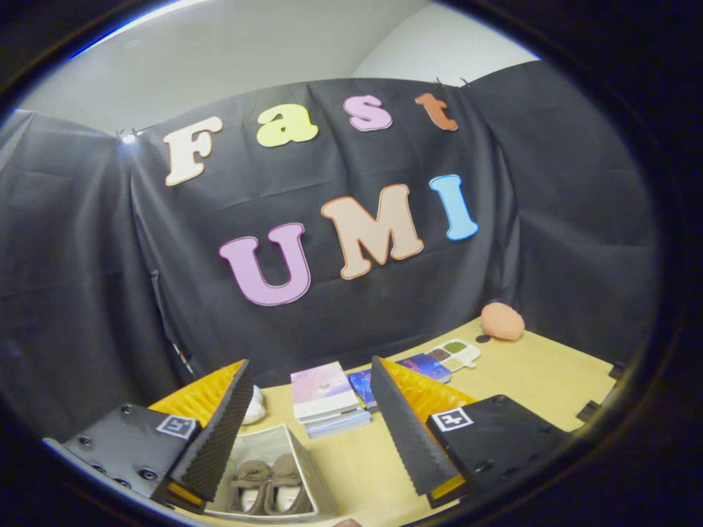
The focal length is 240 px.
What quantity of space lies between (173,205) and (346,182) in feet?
2.204

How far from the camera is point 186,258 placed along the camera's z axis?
2.427 ft

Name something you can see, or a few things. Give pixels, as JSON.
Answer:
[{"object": "box", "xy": [308, 458]}]

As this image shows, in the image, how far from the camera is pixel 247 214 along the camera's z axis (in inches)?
30.74

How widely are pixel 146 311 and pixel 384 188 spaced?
39.97 inches

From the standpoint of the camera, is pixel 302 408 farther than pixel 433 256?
No

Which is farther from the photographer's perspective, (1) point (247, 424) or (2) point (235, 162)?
(2) point (235, 162)

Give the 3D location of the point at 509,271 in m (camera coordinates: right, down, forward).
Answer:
(0.763, 0.035, 0.971)

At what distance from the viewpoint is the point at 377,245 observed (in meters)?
0.878

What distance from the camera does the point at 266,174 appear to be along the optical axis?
2.545ft

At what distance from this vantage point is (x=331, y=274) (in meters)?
0.861

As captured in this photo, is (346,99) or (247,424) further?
(346,99)

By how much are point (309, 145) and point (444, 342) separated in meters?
0.970

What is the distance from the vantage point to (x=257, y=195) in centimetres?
77.9

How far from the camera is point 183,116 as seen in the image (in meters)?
0.662

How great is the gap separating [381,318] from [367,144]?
775 millimetres

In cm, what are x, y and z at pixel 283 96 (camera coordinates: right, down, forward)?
(-24.0, -81.4, 74.0)

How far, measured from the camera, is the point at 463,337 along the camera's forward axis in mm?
785
